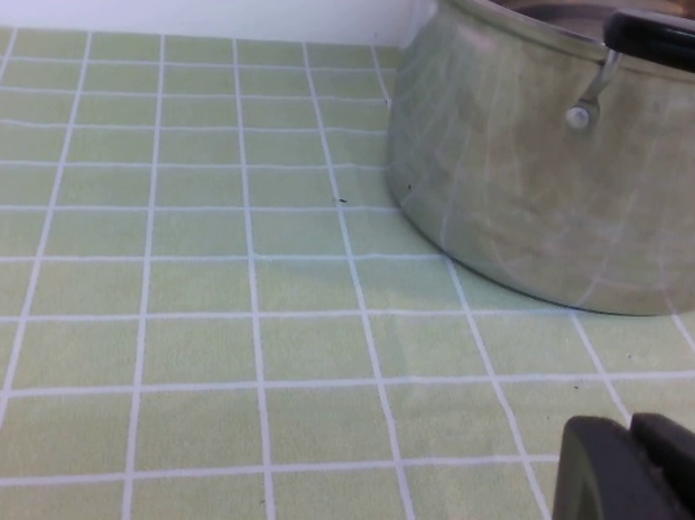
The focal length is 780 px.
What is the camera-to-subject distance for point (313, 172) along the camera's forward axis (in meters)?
0.46

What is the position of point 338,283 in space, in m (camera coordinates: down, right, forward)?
(0.011, -0.004, 0.381)

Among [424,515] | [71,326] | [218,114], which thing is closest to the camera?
[424,515]

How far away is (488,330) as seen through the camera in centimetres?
36.5

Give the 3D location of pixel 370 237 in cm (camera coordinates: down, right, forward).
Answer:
(-1.2, 1.2, 41.2)

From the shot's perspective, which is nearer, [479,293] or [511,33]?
[511,33]

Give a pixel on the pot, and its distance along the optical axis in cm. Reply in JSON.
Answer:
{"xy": [554, 160], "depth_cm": 32.9}

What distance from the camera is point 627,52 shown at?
0.826 feet

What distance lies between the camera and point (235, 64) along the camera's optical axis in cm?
55.4

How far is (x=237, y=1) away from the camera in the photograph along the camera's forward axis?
0.57m

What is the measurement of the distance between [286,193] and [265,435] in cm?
16.9

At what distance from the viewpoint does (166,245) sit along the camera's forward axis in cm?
38.9

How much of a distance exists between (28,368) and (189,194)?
14.2 centimetres

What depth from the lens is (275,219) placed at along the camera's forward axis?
0.42m

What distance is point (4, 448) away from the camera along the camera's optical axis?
0.29 meters

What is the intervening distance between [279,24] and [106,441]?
1.247ft

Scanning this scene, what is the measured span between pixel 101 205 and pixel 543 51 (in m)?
0.23

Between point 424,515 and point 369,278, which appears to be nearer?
point 424,515
